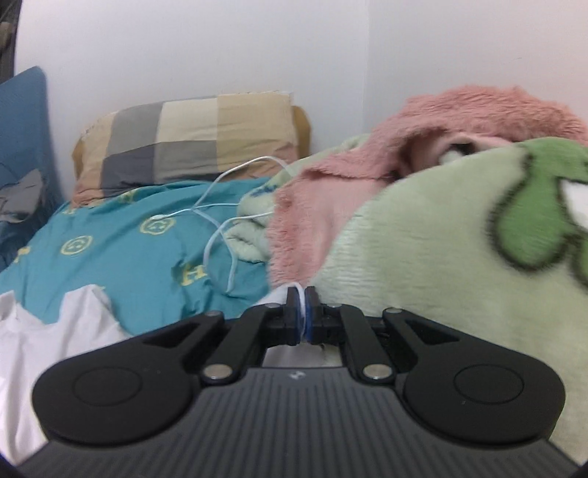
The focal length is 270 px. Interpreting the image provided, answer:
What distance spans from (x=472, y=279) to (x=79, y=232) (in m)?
0.661

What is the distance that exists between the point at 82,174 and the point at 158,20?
59.8 cm

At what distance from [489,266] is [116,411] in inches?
4.69

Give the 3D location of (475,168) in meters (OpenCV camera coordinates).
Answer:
(0.087, -0.029, 0.112)

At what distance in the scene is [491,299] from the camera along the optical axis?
0.076 m

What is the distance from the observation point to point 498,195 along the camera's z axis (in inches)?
3.81

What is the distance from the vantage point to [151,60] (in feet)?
2.387

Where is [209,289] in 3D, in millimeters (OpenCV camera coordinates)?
(-125, 85, 362)

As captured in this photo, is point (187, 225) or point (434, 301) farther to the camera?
point (187, 225)

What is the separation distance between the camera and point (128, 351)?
0.057 metres

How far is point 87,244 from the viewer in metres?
0.425

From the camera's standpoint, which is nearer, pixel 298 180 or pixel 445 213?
pixel 445 213

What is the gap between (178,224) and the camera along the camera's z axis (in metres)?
0.502

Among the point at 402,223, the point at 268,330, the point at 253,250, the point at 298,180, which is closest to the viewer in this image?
the point at 268,330

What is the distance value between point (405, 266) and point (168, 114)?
79.8 centimetres

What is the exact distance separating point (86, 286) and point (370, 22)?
118.9 cm

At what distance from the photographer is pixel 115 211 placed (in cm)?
53.2

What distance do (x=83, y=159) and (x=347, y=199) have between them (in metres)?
0.881

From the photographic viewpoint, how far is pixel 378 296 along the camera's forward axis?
0.108 m

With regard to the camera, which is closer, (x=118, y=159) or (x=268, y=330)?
(x=268, y=330)

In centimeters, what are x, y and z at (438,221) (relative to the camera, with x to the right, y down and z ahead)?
(5.8, -0.3, 10.3)

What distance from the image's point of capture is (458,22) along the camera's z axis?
454 mm

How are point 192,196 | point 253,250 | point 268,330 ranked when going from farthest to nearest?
1. point 192,196
2. point 253,250
3. point 268,330
